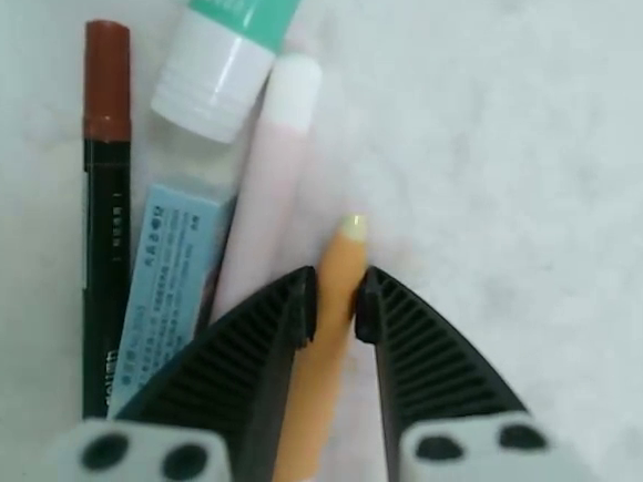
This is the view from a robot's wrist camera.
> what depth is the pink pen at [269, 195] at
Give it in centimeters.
Around 13.3 cm
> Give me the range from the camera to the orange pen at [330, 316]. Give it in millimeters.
Around 132 mm
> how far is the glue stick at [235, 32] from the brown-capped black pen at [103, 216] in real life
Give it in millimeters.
Around 59 mm
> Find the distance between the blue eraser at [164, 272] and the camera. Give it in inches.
Around 5.1 in
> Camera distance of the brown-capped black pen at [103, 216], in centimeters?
Around 13.1 cm
